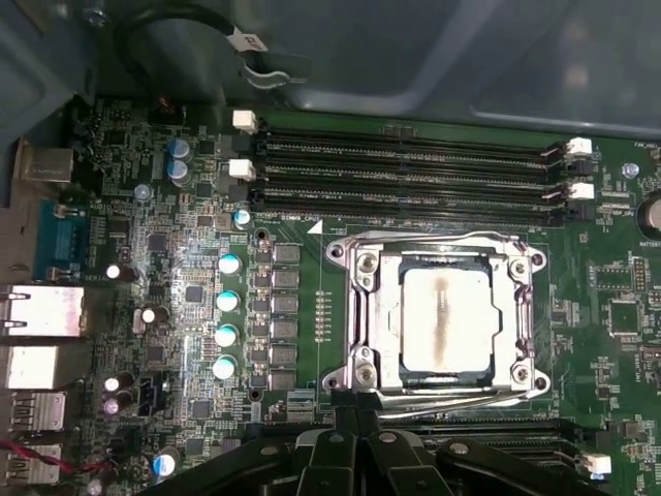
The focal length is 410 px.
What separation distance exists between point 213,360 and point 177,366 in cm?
1.5

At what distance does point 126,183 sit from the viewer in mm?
172

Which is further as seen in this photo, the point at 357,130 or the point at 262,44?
the point at 357,130

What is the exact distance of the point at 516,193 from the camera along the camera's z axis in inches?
7.56

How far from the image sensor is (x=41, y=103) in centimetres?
11.8

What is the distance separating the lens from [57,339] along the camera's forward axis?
13.9 centimetres

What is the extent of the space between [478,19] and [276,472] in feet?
0.47

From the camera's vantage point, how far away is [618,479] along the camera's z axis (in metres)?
0.19

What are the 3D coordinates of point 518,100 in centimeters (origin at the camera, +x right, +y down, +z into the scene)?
(8.1, -6.6, 17.5)

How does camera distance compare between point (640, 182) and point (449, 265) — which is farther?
point (640, 182)

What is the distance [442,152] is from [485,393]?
110 millimetres

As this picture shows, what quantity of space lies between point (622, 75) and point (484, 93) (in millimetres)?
49

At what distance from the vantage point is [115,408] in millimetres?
151

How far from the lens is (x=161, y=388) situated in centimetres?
16.2

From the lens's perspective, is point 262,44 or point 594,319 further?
point 594,319

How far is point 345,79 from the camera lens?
0.17m

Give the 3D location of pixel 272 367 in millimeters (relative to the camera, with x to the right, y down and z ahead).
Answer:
(-24, 48, 170)

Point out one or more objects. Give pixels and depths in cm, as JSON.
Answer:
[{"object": "cpu", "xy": [447, 317], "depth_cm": 17.5}, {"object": "metal-framed socket", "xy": [356, 309], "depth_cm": 17.5}]
